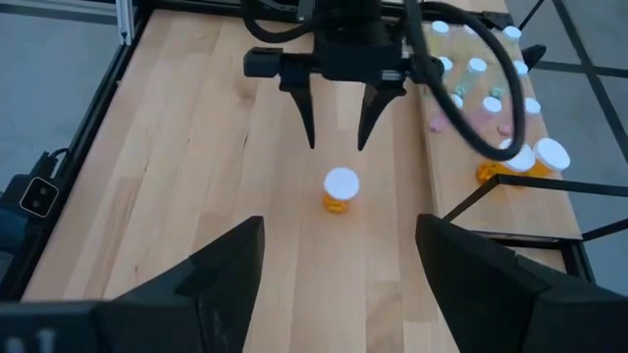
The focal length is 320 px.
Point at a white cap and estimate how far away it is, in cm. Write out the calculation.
Location: (340, 184)
Edge pixels: (324, 184), (358, 184)
Size in the image = 358 - 324 = 34 px
Physical size ≈ 4.5 cm
Distance from the camera = focal length * physical size / size in the image = 320 * 4.5 / 34 = 42.4 cm
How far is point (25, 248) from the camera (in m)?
0.41
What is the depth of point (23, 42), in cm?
164.1
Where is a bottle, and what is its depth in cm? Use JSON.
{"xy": [520, 165], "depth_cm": 39.0}
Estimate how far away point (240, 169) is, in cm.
48.7
